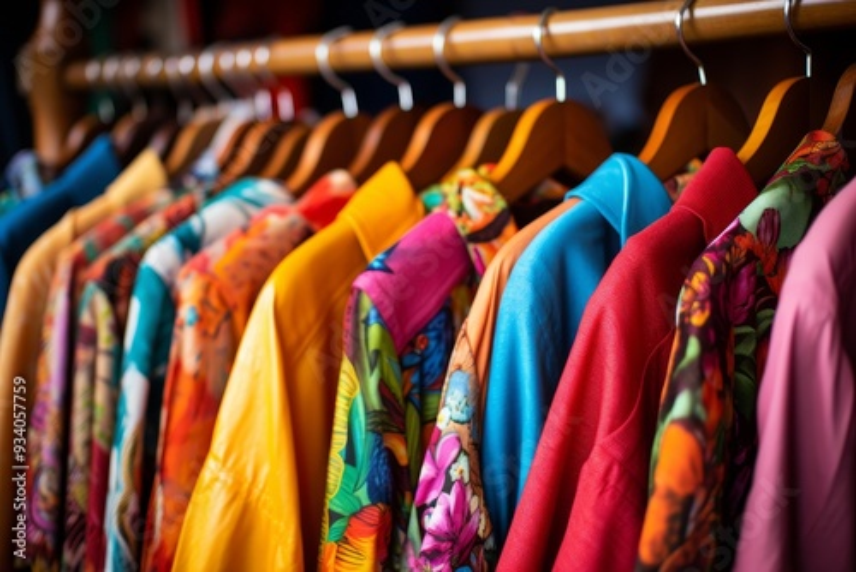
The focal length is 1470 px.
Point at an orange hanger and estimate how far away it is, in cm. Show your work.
Pixel: (550, 137)
Edges: (521, 197), (553, 9)
Span in the image = √((553 - 521)² + (197 - 9)²) = 191 px
Actual span ≈ 19.4 cm
Distance from the camera = focal length × actual span / span in the image = 1470 × 19.4 / 191 = 149.3 cm
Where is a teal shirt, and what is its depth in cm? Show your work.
Pixel: (553, 319)
Edges: (495, 538), (622, 154)
Span in the image = √((622 - 495)² + (538 - 154)²) = 404 px
Actual span ≈ 36.2 cm
Distance from the camera = focal length × actual span / span in the image = 1470 × 36.2 / 404 = 131.7 cm
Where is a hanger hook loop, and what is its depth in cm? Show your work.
Pixel: (545, 57)
Edges: (541, 12), (560, 101)
Span in the image = √((560 - 541)² + (101 - 12)²) = 91 px
Actual span ≈ 9.2 cm
Distance from the camera = focal length × actual span / span in the image = 1470 × 9.2 / 91 = 148.6 cm
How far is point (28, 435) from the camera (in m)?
1.556
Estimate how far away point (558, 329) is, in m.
1.327
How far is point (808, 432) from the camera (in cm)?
112.9
